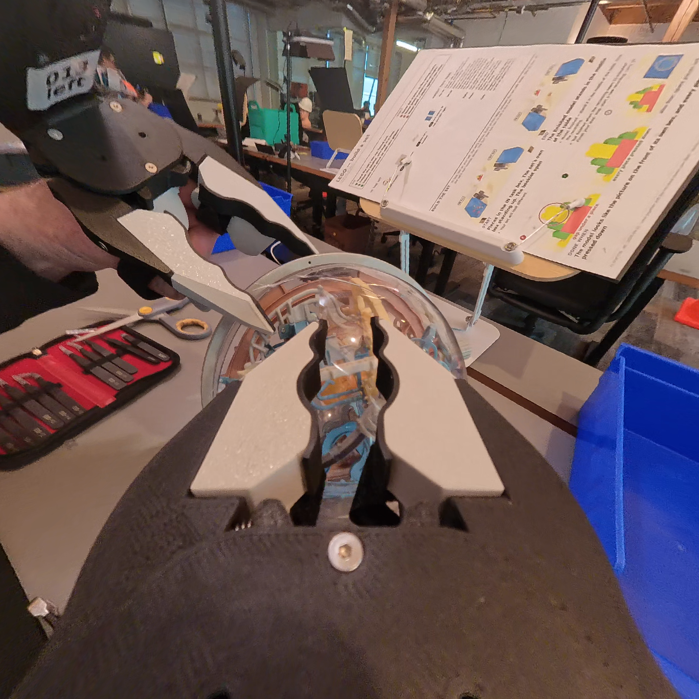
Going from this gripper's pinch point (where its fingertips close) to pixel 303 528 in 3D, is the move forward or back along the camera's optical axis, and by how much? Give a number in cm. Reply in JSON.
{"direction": "back", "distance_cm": 10.0}

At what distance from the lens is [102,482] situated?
267 mm

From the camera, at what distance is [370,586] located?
4.5 cm

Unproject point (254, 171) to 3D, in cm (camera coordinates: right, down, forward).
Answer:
(-92.1, -172.0, 283.6)

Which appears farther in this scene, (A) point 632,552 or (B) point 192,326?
(B) point 192,326

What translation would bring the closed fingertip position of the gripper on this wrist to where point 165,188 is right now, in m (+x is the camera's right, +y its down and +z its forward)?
(-0.120, -0.089, 0.037)

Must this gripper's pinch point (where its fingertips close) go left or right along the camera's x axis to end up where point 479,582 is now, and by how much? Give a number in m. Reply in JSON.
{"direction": "right", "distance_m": 0.020}

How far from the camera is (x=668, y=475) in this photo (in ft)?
1.066

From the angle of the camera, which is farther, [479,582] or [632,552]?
[632,552]

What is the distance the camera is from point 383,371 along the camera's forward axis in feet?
0.345

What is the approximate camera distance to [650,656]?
0.138 feet

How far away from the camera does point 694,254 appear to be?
1.281 metres

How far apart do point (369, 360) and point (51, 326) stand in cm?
50.7

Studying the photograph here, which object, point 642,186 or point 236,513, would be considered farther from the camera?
point 642,186

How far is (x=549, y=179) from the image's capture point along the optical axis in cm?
35.6

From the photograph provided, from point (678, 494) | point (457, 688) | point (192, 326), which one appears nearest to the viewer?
point (457, 688)

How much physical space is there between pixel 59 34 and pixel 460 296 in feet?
7.879

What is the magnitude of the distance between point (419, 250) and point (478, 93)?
2.584m

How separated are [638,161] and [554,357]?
10.71 inches

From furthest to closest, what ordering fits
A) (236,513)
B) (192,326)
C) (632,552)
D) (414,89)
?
(414,89) → (192,326) → (632,552) → (236,513)

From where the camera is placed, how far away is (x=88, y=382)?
0.343 metres

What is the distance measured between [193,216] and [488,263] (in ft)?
1.130

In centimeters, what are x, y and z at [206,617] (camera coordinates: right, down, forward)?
(-2.1, 3.9, 4.2)

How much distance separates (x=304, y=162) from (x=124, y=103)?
2.445 meters

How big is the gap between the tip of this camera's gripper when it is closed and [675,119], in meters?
0.447

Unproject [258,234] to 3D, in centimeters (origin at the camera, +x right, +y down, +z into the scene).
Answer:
(-7.1, -9.0, 22.9)

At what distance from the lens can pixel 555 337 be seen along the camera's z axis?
1.942 metres
